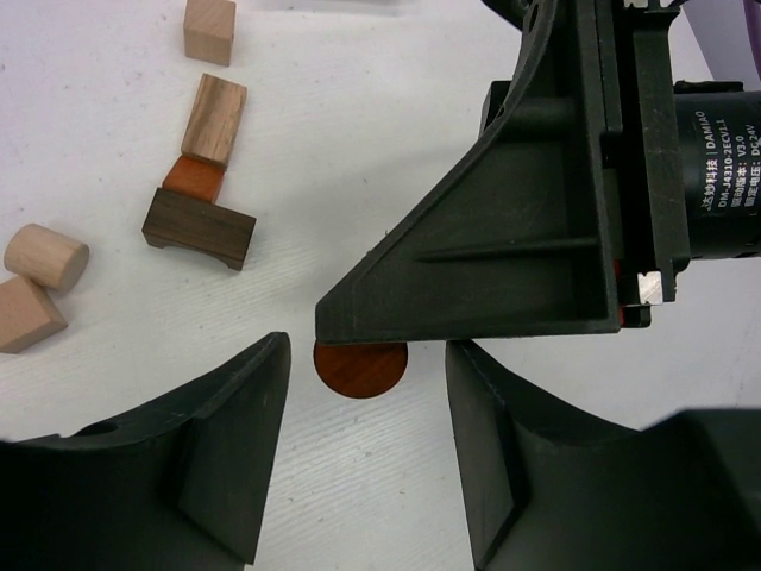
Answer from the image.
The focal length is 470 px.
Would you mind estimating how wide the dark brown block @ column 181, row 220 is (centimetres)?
Probably around 3.0 cm.
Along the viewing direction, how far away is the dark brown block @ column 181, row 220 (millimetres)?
Its depth is about 273 mm.
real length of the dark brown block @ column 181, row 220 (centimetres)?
Maybe 5.9 cm.
